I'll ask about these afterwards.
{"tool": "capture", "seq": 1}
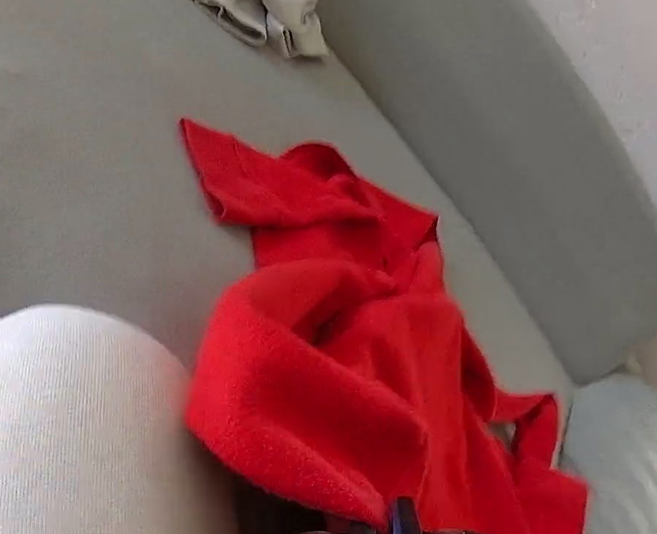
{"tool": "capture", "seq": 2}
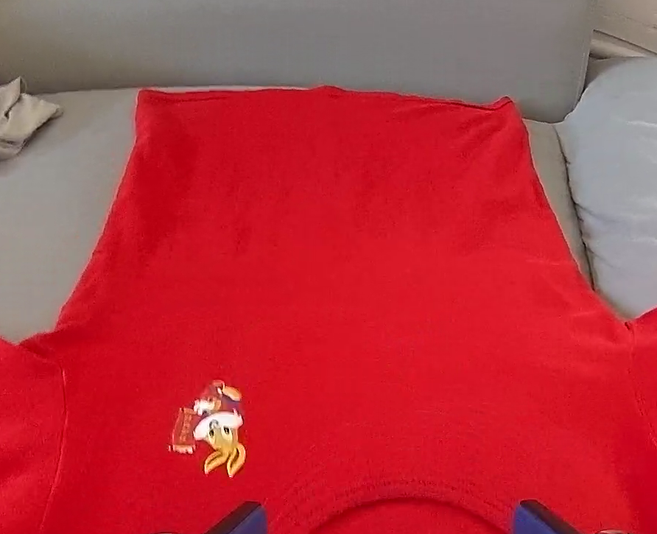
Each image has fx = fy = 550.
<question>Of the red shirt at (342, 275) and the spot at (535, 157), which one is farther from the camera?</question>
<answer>The spot at (535, 157)</answer>
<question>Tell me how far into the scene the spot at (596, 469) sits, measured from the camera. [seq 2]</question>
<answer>Approximately 0.244 m</answer>
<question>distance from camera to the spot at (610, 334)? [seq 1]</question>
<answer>Approximately 0.714 m</answer>
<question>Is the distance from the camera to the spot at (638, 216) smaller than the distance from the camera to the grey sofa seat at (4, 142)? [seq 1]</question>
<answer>No</answer>
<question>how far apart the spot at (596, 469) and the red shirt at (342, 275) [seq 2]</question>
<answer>Approximately 0.199 m</answer>
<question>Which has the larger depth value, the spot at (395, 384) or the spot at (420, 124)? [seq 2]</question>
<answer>The spot at (420, 124)</answer>
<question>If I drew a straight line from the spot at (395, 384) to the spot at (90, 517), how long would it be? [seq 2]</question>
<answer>Approximately 0.170 m</answer>
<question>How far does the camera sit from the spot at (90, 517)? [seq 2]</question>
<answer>Approximately 0.210 m</answer>
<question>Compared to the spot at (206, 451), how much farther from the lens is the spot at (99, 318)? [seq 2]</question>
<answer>Approximately 0.071 m</answer>
